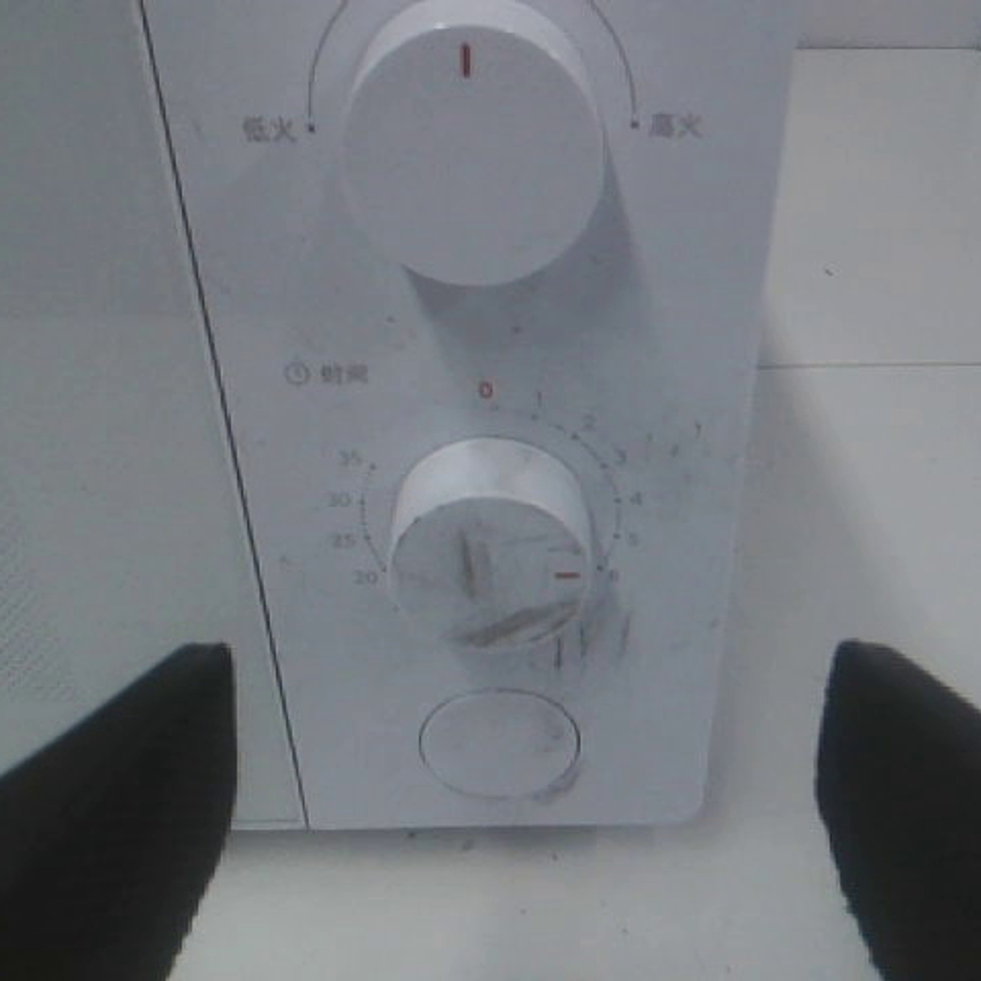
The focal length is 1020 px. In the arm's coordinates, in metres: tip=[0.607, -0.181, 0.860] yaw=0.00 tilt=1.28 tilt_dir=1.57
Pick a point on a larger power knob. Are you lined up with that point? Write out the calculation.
Larger power knob: at (475, 139)
Spot straight below the gripper: below the picture
Gap right in the picture: about -0.008 m
Gap up in the picture: about 0.059 m
Picture right, in the arm's axes = (cos(yaw), sin(yaw)) = (cos(0.00), sin(0.00)) = (1.000, 0.000)
Picture up, in the arm's axes = (-sin(yaw), cos(yaw)) = (0.000, 1.000)
Move = gap right * picture right + gap up * picture up = -0.008 * (1.000, 0.000) + 0.059 * (0.000, 1.000) = (-0.008, 0.059) m
Target = tip + move = (0.607, -0.181) + (-0.008, 0.059) = (0.599, -0.122) m
Distance to move = sqrt((-0.008)^2 + 0.059^2) = 0.060 m
Lined up (within 0.02 m)? 0.060 >= 0.02, so no
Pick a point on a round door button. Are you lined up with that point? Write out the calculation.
Round door button: at (493, 742)
Spot straight below the gripper: below the picture
Gap right in the picture: about -0.005 m
Gap up in the picture: about 0.065 m
Picture right, in the arm's axes = (cos(yaw), sin(yaw)) = (cos(0.00), sin(0.00)) = (1.000, 0.000)
Picture up, in the arm's axes = (-sin(yaw), cos(yaw)) = (0.000, 1.000)
Move = gap right * picture right + gap up * picture up = -0.005 * (1.000, 0.000) + 0.065 * (0.000, 1.000) = (-0.005, 0.065) m
Target = tip + move = (0.607, -0.181) + (-0.005, 0.065) = (0.602, -0.116) m
Distance to move = sqrt((-0.005)^2 + 0.065^2) = 0.065 m
Lined up (within 0.02 m)? 0.065 >= 0.02, so no
